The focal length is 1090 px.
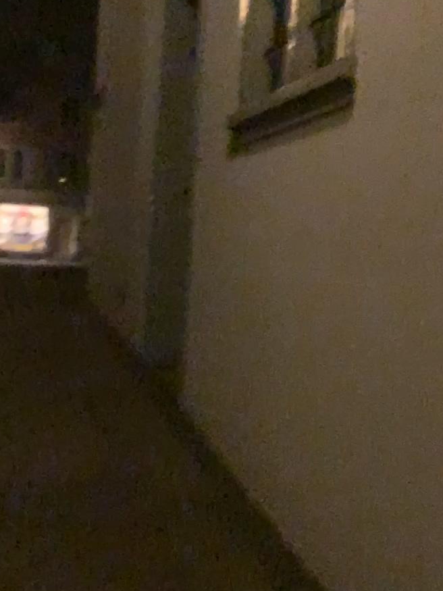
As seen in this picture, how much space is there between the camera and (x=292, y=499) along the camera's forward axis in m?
3.89

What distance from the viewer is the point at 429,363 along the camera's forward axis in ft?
8.99

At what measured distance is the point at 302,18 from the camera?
4.32 meters

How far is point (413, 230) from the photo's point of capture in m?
2.89

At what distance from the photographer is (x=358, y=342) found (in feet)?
10.6

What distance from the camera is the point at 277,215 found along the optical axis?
4335 millimetres

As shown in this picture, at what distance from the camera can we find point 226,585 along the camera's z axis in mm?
4091

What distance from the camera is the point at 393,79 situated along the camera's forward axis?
311 cm

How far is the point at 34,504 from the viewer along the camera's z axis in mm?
4945
